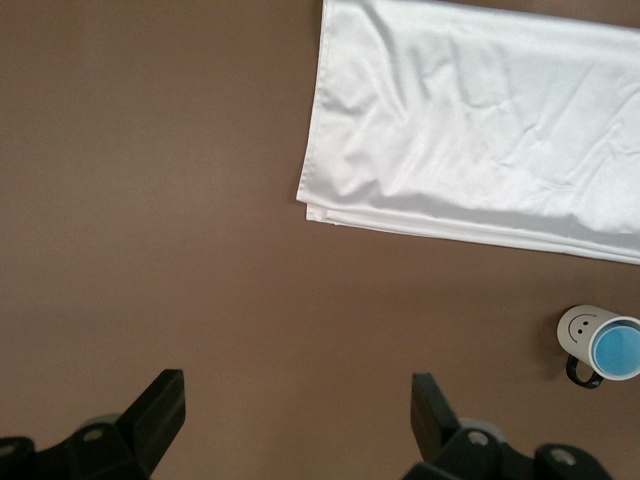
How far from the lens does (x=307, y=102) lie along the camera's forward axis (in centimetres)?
59.7

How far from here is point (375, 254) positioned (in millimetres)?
620

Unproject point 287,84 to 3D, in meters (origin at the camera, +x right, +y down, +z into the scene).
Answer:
(-0.055, -0.246, 0.594)

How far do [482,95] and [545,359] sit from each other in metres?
0.442

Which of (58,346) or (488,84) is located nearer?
(488,84)

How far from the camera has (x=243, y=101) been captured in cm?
59.6

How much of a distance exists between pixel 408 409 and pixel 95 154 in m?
0.653

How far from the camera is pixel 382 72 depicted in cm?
58.9

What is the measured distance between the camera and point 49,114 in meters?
0.596

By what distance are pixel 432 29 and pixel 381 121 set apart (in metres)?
0.156

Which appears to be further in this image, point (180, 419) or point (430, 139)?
point (430, 139)

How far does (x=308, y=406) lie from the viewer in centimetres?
64.6

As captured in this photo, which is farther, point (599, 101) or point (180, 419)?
point (599, 101)

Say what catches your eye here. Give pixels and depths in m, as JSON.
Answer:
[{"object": "mug", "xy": [578, 329], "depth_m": 0.582}, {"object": "cup", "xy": [616, 351], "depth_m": 0.552}]

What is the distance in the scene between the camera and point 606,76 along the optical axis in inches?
23.32

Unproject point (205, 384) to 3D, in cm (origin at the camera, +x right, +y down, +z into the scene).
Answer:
(-19.6, 23.3, 64.1)

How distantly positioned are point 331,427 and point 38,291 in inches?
20.88

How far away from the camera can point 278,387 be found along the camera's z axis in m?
0.642
